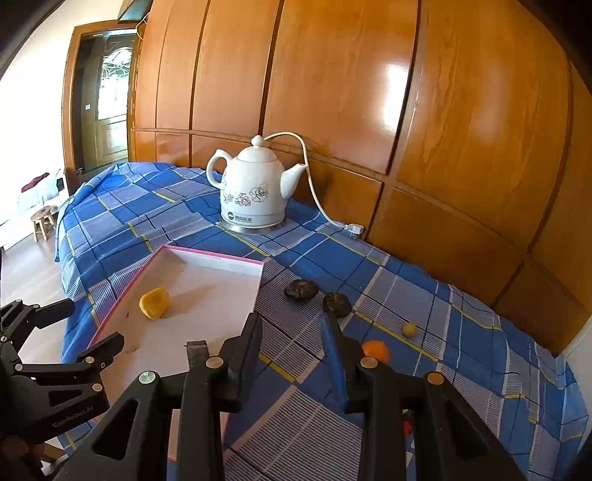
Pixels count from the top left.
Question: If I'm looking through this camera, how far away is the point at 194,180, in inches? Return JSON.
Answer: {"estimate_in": 27.7}

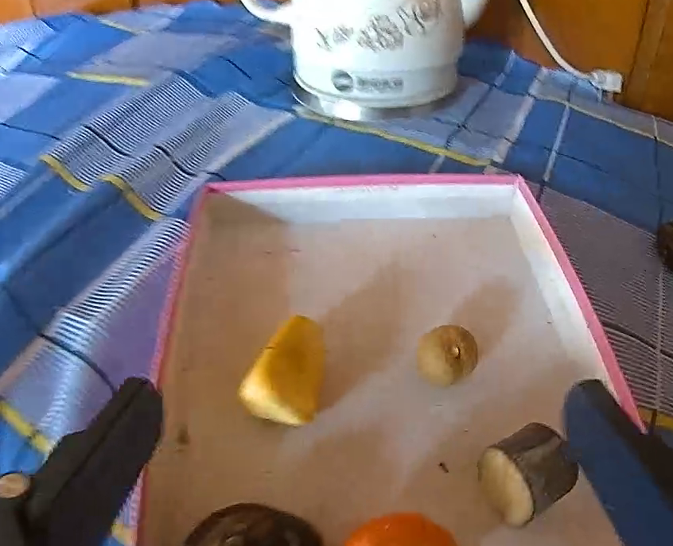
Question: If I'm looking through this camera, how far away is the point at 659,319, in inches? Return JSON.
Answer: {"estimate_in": 9.3}

